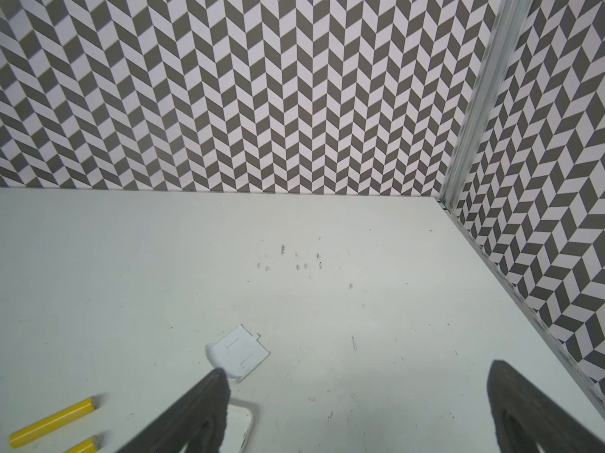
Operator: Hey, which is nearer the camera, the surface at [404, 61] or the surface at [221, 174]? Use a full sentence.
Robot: Of the two, the surface at [404, 61] and the surface at [221, 174], the one nearest the camera is the surface at [404, 61].
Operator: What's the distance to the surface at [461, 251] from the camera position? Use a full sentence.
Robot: The distance between the camera and the surface at [461, 251] comes out to 370 millimetres.
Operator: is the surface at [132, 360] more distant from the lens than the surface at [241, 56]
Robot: no
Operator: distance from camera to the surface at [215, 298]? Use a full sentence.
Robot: The surface at [215, 298] lies at roughly 316 millimetres from the camera.
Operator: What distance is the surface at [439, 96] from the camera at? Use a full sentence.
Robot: The distance between the lens and the surface at [439, 96] is 434 millimetres.
